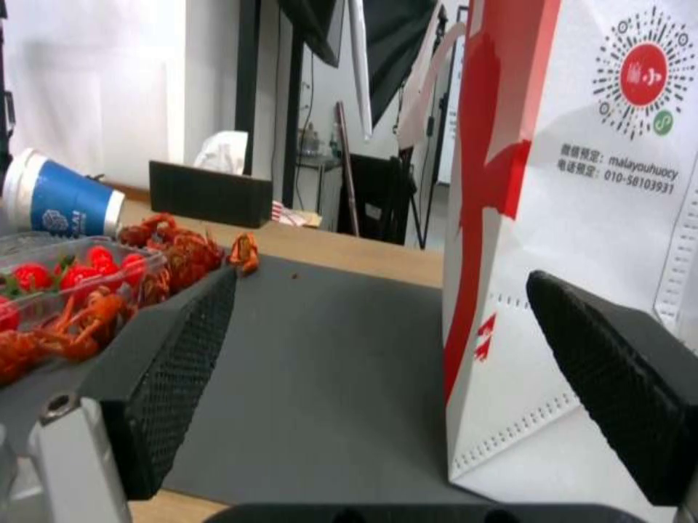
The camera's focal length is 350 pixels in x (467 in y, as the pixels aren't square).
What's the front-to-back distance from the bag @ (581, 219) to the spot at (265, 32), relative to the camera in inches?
about 32.0 inches
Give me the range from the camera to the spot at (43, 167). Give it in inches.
about 18.8 inches
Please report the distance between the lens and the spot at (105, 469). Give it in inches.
about 2.4 inches
